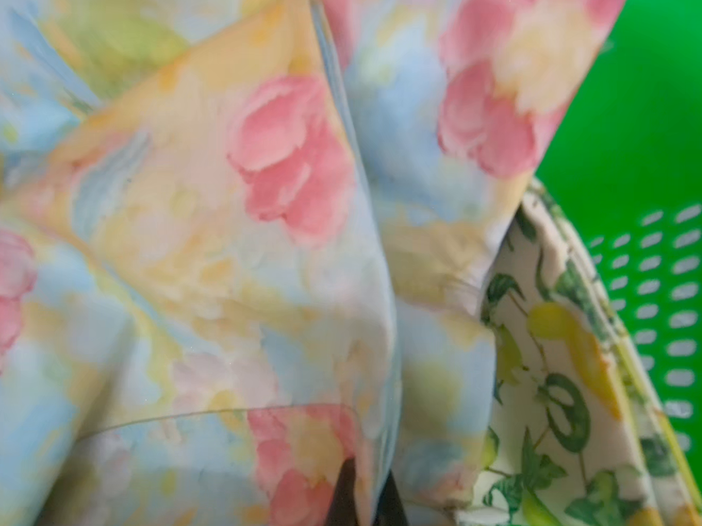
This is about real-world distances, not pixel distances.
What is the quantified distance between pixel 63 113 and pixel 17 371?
0.068 metres

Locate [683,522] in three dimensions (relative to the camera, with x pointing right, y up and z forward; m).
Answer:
(0.067, -0.049, 0.068)

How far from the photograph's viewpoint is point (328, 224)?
0.260 feet

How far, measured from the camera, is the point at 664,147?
0.345 feet

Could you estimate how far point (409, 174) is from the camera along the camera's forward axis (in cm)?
9.3

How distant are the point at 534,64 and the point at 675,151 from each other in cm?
6.4

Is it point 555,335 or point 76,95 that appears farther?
point 76,95

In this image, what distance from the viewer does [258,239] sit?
0.085 m

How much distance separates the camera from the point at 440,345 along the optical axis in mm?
84

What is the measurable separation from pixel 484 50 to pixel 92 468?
14.3cm

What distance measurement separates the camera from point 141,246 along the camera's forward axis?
9.3 centimetres

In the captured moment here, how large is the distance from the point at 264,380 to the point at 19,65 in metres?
0.109

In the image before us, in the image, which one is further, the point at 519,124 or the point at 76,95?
the point at 76,95

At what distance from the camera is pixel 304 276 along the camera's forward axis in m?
0.083

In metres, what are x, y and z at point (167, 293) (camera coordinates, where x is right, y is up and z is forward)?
(-0.047, -0.008, 0.093)

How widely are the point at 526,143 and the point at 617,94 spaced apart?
0.219ft

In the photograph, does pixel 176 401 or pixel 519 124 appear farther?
pixel 176 401

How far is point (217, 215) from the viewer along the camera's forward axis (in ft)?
0.289

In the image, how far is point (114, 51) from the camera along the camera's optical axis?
0.104m

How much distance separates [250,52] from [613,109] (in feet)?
0.377

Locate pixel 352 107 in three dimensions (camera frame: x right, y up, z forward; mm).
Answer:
(0, 37, 92)
